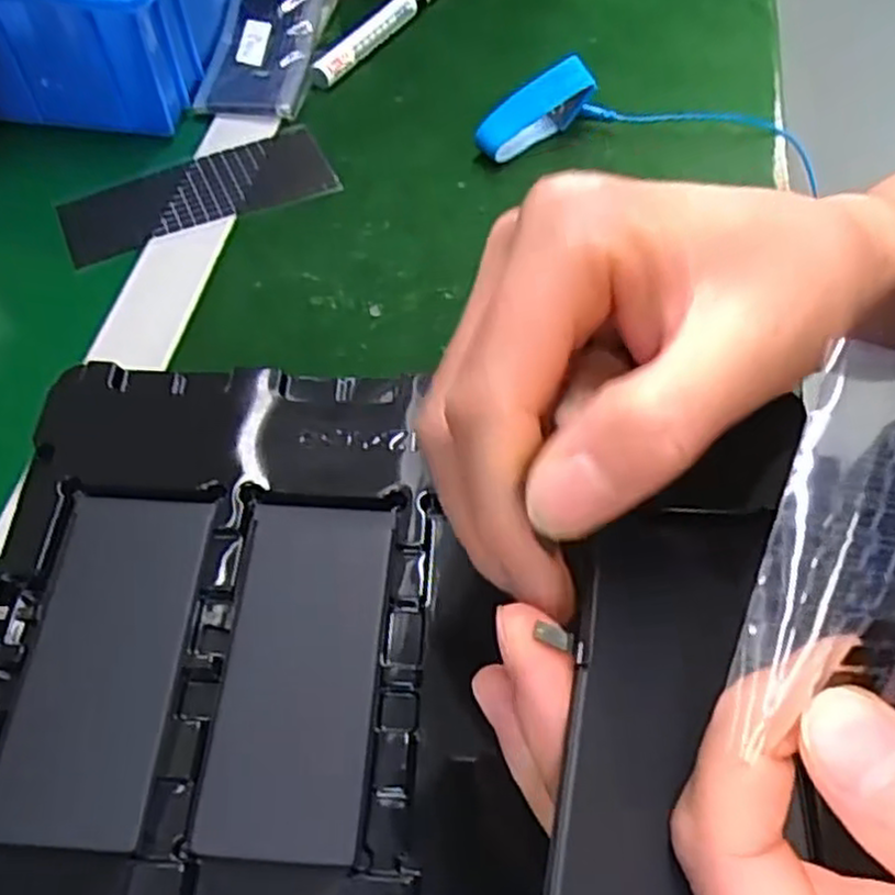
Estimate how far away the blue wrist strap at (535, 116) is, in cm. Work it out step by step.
Endpoints: (480, 152), (592, 75)
True span ~ 7.6 cm
Span in the image = sqrt((592 - 480)**2 + (152 - 75)**2) = 136 px
Focal length ~ 780 px
Depth = focal length * true span / span in the image = 780 * 7.6 / 136 = 43.6 cm
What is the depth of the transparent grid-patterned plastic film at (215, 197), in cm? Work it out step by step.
Endpoints: (63, 237), (327, 158)
True span ~ 15.2 cm
Span in the image = sqrt((327 - 63)**2 + (237 - 158)**2) = 276 px
Depth = focal length * true span / span in the image = 780 * 15.2 / 276 = 43.0 cm
